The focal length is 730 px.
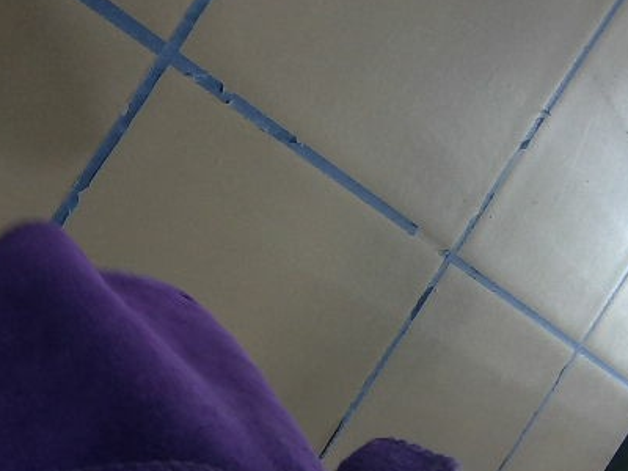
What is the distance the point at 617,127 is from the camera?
2.753ft

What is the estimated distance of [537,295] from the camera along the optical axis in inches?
35.06

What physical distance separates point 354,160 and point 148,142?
186mm

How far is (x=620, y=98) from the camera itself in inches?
31.97

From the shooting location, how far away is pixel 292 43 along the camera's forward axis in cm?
50.2

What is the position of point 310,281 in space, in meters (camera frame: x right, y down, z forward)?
(-0.003, 0.039, 0.621)

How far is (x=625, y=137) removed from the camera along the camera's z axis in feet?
2.818

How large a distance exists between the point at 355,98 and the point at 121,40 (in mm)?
200

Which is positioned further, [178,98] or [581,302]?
[581,302]

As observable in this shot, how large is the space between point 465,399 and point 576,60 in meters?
0.415

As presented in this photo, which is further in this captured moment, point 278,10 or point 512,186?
point 512,186

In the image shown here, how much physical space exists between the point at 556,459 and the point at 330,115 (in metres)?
0.839

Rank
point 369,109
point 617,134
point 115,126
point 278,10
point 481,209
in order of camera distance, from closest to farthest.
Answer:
1. point 115,126
2. point 278,10
3. point 369,109
4. point 481,209
5. point 617,134

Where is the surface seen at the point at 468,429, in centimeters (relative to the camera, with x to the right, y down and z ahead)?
(19.3, 24.2, 92.7)

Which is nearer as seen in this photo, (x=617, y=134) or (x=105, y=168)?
(x=105, y=168)

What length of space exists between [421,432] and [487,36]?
1.513 ft

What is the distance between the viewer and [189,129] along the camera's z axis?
481 millimetres

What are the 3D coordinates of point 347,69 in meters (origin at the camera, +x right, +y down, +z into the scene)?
(0.025, -0.125, 0.545)

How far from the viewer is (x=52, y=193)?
0.441 meters

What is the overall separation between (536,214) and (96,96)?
53.3 cm

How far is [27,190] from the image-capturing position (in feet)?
1.410

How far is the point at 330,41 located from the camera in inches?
20.57

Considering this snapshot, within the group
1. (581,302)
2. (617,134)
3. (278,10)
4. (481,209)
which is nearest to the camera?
(278,10)
